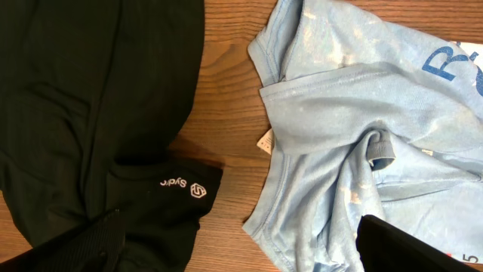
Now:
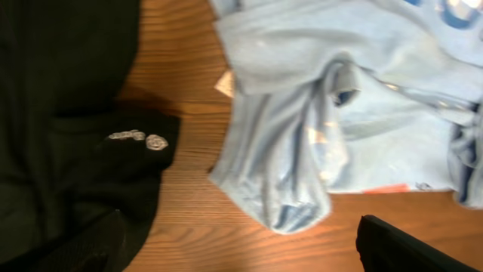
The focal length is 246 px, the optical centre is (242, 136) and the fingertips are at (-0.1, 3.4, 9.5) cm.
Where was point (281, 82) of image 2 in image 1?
[317, 144]
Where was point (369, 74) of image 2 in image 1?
[405, 141]
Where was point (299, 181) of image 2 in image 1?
[333, 240]
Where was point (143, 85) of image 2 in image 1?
[192, 138]
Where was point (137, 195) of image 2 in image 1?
[176, 239]
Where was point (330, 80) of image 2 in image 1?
[365, 146]
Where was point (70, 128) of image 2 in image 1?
[127, 174]
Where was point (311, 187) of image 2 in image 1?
[345, 248]
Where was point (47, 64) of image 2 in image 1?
[117, 118]
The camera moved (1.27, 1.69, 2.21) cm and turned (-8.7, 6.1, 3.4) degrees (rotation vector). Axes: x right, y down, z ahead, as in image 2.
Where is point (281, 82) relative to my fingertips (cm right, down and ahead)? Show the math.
Same point in image 1: (317, 144)
Lens distortion: small
Corrected for the turn = (317, 144) rotated by (8.7, -6.1, -3.4) degrees = (289, 103)
Parallax in y = 103 - 82 = 21 px
Pixels from centre = 103 - 136 = -33 px
Depth = (focal length · move down - pixels from centre · move ahead) / parallax = (246 · 1.69 - (-33) · 2.21) / 21 = (415.74 - (-72.93)) / 21 = 488.67 / 21 = 23.3 cm
Right of the camera = (x - centre x) · depth / focal length = (281 - 242) · 23.3 / 246 = 3.7 cm
Down from the camera = (y - centre y) · depth / focal length = (82 - 136) · 23.3 / 246 = -5.1 cm
Offset = (right, down, depth) - fingertips = (3.7, -5.1, 23.3) - (-0.1, 3.4, 9.5) = (3.8, -8.5, 13.8) cm
If I closed now, would that point be between the fingertips? no
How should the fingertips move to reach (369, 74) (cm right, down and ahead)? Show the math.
Same point in image 1: (405, 141)
Lens distortion: small
Corrected for the turn = (405, 141) rotated by (8.7, -6.1, -3.4) degrees = (370, 96)
Parallax in y = 96 - 74 = 22 px
Pixels from centre = 96 - 136 = -40 px
Depth = (focal length · move down - pixels from centre · move ahead) / parallax = (246 · 1.69 - (-40) · 2.21) / 22 = (415.74 - (-88.4)) / 22 = 504.14 / 22 = 22.9 cm
Right of the camera = (x - centre x) · depth / focal length = (369 - 242) · 22.9 / 246 = 11.8 cm
Down from the camera = (y - centre y) · depth / focal length = (74 - 136) · 22.9 / 246 = -5.8 cm
Offset = (right, down, depth) - fingertips = (11.8, -5.8, 22.9) - (-0.1, 3.4, 9.5) = (11.9, -9.2, 13.4) cm
If I closed now, would that point be between the fingertips? no
